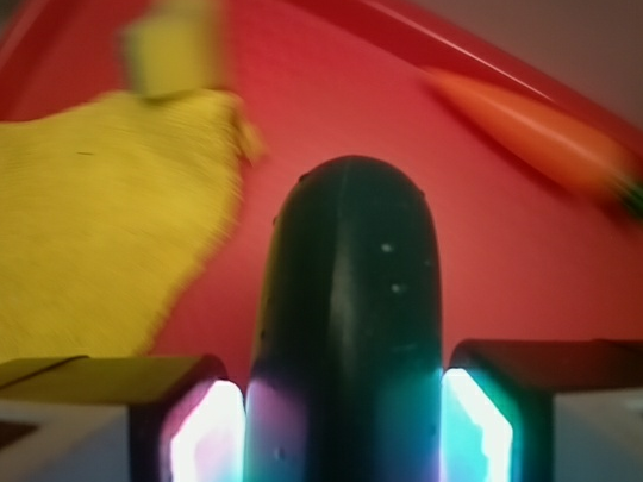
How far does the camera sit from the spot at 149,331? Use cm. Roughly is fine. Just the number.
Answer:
18
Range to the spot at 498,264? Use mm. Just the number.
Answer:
183
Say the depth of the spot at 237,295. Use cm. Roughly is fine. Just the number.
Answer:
18
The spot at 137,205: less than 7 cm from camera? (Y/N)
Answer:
N.
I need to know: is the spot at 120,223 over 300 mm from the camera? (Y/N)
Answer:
N.
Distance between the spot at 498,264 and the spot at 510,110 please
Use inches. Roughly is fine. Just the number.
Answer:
3
